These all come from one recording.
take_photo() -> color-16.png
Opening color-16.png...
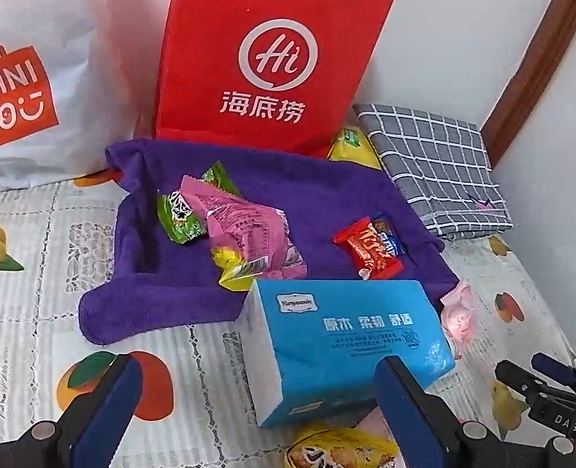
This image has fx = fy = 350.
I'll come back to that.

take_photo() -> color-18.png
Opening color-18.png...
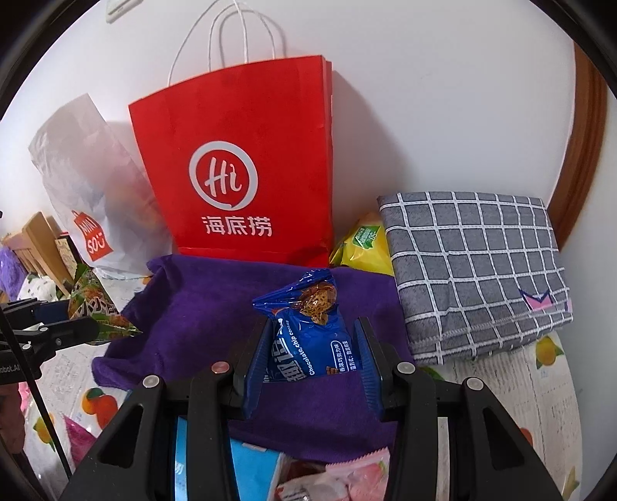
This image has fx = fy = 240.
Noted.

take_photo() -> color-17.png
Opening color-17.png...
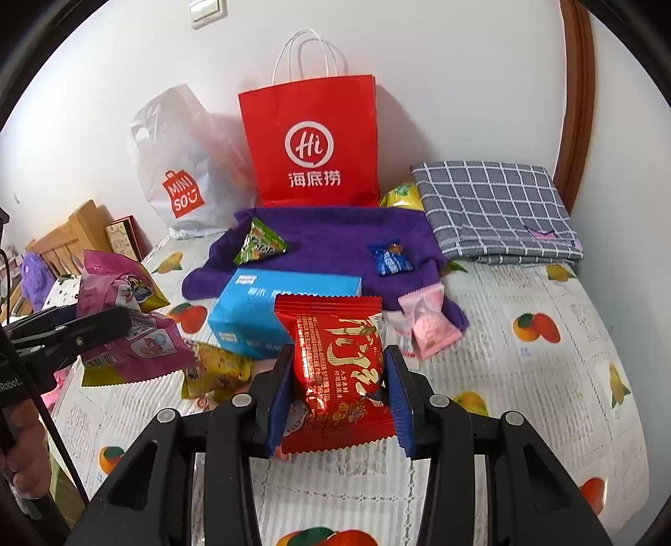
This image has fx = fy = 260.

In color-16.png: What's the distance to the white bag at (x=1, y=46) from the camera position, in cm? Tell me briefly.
The depth is 17.7 cm.
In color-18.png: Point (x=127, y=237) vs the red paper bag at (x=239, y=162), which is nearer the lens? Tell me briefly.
The red paper bag at (x=239, y=162) is nearer the lens.
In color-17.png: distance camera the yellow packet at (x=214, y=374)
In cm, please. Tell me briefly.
Roughly 20.6 cm from the viewpoint.
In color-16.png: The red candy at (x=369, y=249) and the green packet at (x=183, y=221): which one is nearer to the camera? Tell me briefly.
The green packet is the nearer one.
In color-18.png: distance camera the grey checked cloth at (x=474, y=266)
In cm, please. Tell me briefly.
The camera is 26.6 cm from the grey checked cloth at (x=474, y=266).
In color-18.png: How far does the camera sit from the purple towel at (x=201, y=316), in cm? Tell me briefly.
The purple towel at (x=201, y=316) sits about 28.1 cm away.
